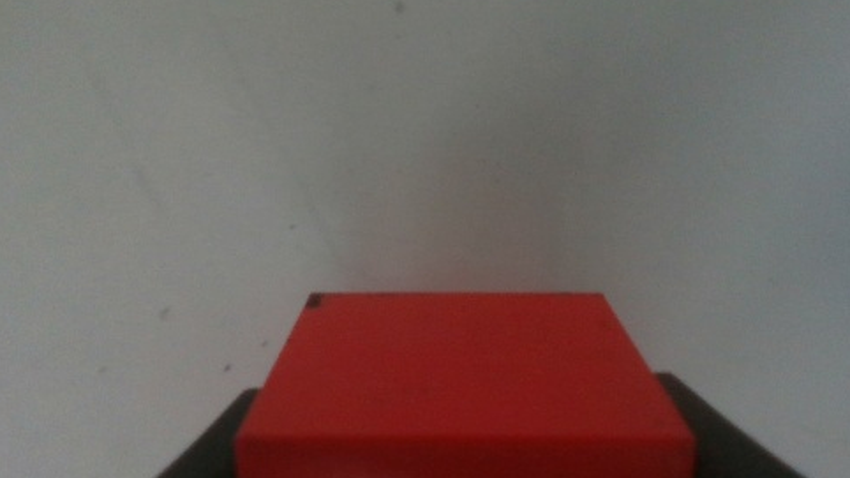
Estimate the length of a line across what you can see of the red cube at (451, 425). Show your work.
Real span ~ 5.3 cm
Endpoints: (244, 425), (685, 425)
Apparent span = 685 - 244 = 441 px
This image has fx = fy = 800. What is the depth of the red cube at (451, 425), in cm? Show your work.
Distance from the camera = focal length * real span / apparent span = 800 * 5.3 / 441 = 9.6 cm
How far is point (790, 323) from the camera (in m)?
0.164
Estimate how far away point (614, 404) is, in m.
0.102
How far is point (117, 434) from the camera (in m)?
0.164
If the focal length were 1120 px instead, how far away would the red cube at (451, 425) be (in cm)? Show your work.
Distance from the camera = focal length * real span / apparent span = 1120 * 5.3 / 441 = 13.5 cm
